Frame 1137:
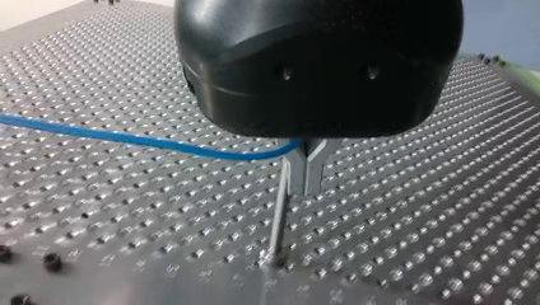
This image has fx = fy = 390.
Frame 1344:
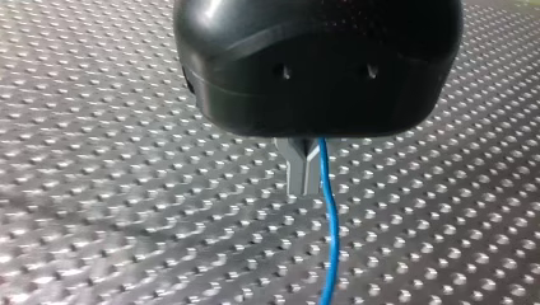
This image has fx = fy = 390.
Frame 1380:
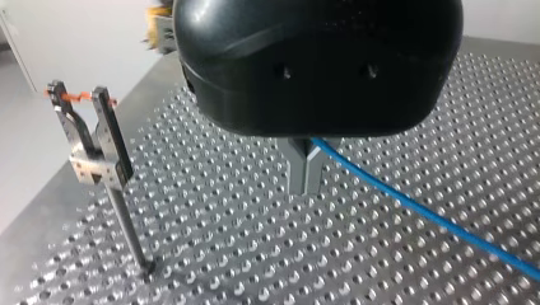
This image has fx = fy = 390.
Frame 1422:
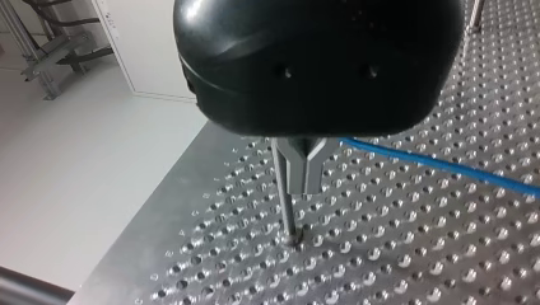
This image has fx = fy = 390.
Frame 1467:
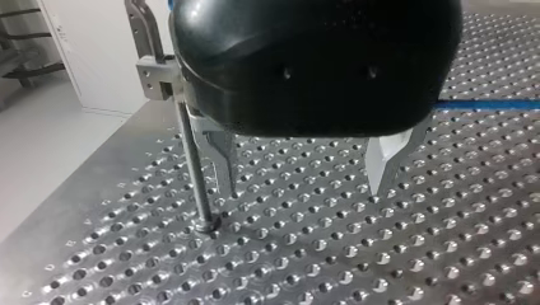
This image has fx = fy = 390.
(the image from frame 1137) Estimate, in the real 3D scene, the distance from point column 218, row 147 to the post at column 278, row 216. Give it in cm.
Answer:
Somewhere around 14.7 cm.
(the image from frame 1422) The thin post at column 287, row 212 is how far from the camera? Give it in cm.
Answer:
Looks like 26.7 cm.
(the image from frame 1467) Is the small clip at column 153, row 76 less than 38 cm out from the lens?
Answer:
Yes.
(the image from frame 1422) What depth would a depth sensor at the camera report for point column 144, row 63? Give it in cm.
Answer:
Somewhere near 158.5 cm.
